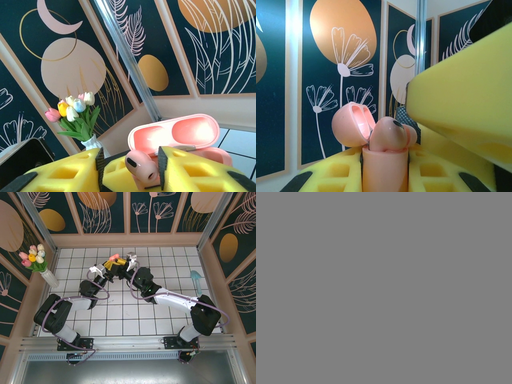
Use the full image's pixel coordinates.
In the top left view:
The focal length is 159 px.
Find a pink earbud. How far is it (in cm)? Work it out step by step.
Position in the image: (140, 164)
Edges: (128, 152), (155, 179)
Apparent size = √((155 − 128)² + (179 − 152)²) = 38 px
Actual size ≈ 2.2 cm
Distance = focal length × actual size / apparent size = 159 × 2.2 / 38 = 9.2 cm
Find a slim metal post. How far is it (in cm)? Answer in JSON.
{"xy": [128, 64], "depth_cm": 74.8}
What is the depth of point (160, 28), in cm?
55.9
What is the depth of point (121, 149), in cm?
73.0
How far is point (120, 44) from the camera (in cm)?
71.9
